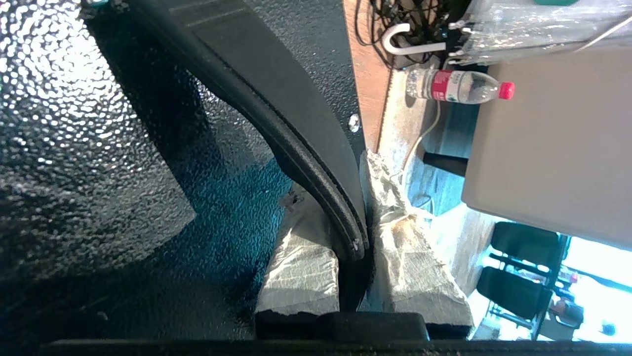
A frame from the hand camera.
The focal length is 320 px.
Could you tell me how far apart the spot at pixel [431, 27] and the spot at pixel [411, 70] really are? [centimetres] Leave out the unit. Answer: 8.8
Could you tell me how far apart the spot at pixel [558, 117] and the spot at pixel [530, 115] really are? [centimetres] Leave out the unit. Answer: 4.9
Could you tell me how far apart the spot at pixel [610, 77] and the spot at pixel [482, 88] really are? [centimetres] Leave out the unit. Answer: 22.9
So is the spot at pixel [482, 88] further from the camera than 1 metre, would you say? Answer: No
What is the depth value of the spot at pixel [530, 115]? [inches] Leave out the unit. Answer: 25.6
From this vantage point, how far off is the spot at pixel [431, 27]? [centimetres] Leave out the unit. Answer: 61.0
